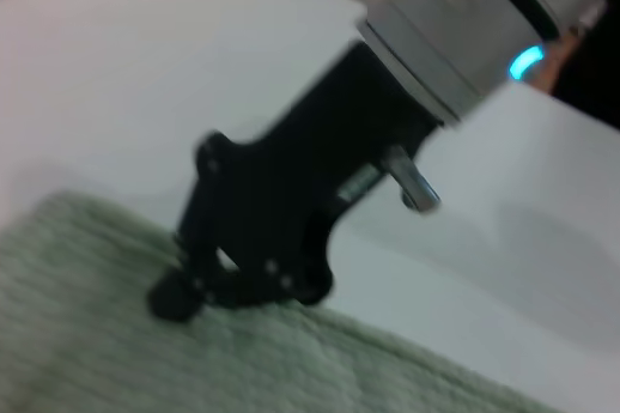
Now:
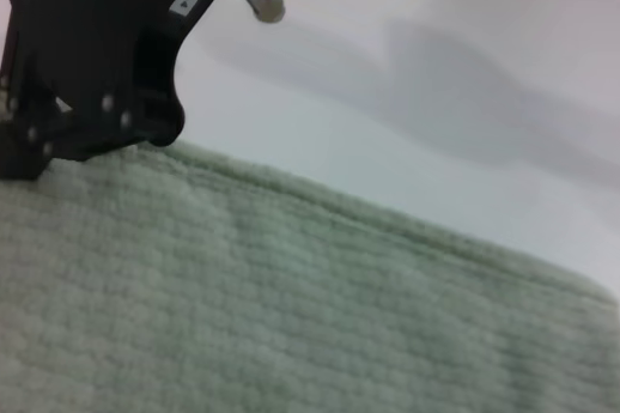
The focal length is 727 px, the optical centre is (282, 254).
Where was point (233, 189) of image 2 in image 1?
[359, 350]
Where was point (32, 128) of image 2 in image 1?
[199, 279]
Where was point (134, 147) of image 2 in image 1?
[276, 304]
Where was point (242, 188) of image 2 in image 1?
[367, 350]
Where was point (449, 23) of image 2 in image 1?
[559, 208]
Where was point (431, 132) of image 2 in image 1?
[543, 311]
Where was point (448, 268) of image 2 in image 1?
out of view
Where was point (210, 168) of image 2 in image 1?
[339, 328]
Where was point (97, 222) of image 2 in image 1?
[239, 369]
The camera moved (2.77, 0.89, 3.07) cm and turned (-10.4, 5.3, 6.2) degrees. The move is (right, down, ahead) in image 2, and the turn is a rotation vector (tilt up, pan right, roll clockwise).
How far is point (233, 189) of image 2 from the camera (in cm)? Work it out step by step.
Match in image 1: (359, 350)
Lens distortion: small
Corrected for the turn = (359, 350) rotated by (10.4, -5.3, -6.2) degrees = (294, 212)
Shift in x = 294 - 233 = 61 px
Pixels from centre = 294 - 282 = 12 px
Depth = (focal length * move right - pixels from centre * move ahead) / shift = (727 * 2.77 - 12 * 3.07) / 61 = (2013.79 - 36.84) / 61 = 1976.95 / 61 = 32.4 cm
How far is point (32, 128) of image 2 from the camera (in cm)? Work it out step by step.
Match in image 1: (199, 279)
Lens distortion: small
Corrected for the turn = (199, 279) rotated by (10.4, -5.3, -6.2) degrees = (125, 159)
Shift in x = 125 - 32 = 93 px
Pixels from centre = 125 - 282 = -157 px
Depth = (focal length * move right - pixels from centre * move ahead) / shift = (727 * 2.77 - (-157) * 3.07) / 93 = (2013.79 - (-481.99)) / 93 = 2495.78 / 93 = 26.8 cm
